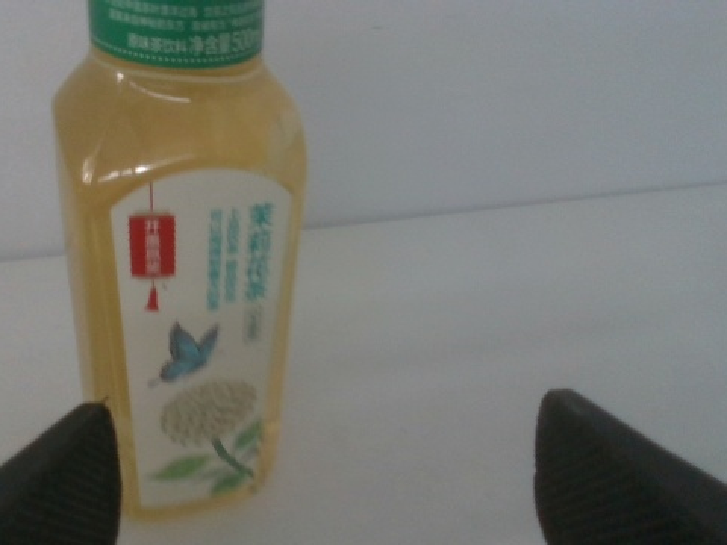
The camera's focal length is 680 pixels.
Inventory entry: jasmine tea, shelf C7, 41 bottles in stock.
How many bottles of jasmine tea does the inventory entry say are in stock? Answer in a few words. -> 41 bottles
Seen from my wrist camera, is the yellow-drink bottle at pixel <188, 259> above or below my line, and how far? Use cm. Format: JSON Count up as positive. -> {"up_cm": 1.0}
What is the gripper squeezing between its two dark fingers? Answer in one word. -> Nothing
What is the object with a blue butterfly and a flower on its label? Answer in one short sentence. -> It is a bottle of yellow drink.
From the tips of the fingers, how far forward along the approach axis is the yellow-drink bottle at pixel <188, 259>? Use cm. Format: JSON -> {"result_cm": 7.0}
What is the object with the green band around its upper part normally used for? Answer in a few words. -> Holding a drink
